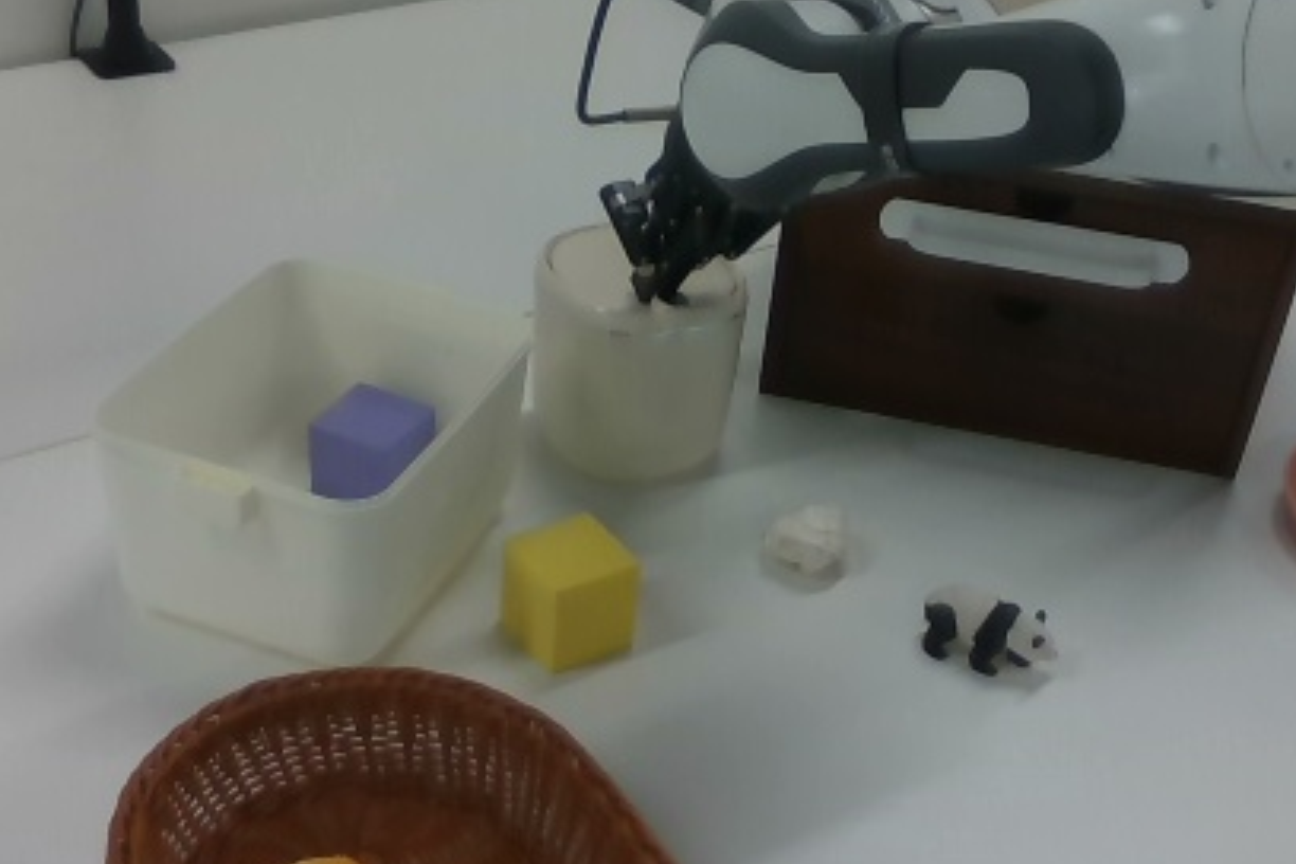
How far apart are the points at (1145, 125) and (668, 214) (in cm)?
42.2
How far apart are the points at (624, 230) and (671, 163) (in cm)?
5.4
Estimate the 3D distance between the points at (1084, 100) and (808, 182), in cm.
17.4
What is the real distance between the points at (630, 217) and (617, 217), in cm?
0.9
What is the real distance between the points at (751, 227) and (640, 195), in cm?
9.1
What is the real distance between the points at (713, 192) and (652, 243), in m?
0.085
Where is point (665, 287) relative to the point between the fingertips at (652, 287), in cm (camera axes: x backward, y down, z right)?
0.1, 0.0, 0.8
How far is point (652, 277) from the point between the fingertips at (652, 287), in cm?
2.7
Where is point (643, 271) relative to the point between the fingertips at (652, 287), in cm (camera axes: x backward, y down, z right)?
3.2, -0.7, -0.6
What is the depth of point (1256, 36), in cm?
75.1
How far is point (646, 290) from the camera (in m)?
1.234
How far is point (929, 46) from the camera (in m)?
0.838
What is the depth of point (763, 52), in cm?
90.7
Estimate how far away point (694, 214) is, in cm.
116.0
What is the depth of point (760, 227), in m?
1.212
